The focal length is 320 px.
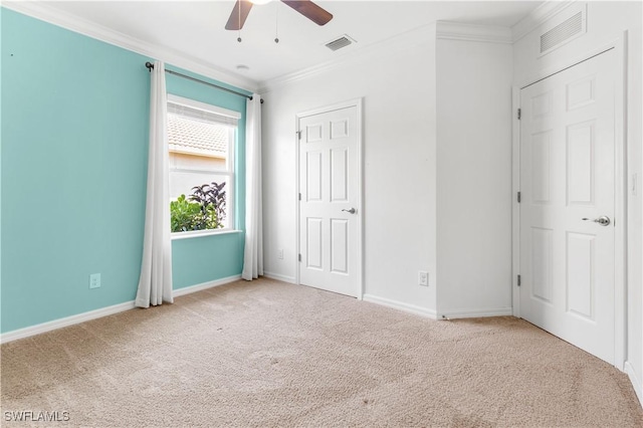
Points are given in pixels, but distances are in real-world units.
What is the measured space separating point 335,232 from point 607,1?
285cm

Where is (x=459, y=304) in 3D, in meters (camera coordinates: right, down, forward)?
(1.27, 0.84, 2.94)

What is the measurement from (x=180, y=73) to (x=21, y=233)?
2.13 metres

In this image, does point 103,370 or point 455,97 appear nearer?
point 103,370

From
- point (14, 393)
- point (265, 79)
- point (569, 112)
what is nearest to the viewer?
point (14, 393)

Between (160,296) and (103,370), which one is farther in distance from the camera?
(160,296)

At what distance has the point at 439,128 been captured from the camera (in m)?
2.90

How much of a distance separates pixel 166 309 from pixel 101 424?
1663 millimetres

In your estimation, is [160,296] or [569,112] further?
[160,296]

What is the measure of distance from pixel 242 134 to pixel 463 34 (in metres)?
2.76

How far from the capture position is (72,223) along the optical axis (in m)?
2.77

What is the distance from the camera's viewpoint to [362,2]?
2.54 m

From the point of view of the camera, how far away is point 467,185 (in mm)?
2920

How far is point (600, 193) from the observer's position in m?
2.20

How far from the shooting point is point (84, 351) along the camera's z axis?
228 centimetres

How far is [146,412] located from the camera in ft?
5.33

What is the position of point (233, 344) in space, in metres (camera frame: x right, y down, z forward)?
(-0.66, 0.98, 2.40)

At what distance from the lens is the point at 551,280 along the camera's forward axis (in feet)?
8.46

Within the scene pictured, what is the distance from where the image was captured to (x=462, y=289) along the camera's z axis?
294 centimetres

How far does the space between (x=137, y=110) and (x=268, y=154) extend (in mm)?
1629

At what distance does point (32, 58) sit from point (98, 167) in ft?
3.05

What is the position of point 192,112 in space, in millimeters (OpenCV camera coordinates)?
(-1482, -1171, 3660)

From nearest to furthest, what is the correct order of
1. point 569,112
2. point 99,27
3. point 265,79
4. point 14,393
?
point 14,393
point 569,112
point 99,27
point 265,79
